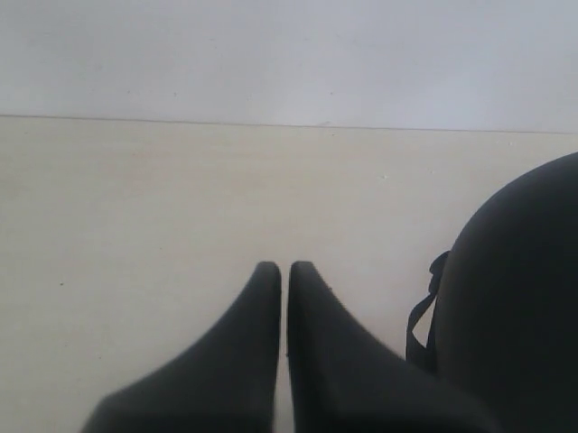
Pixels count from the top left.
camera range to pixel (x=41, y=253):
0.441m.
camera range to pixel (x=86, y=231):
0.467m.
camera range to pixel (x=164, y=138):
0.572m.
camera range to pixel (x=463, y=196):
0.678m.
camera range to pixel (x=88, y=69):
0.492m.
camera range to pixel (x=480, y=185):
0.705m.
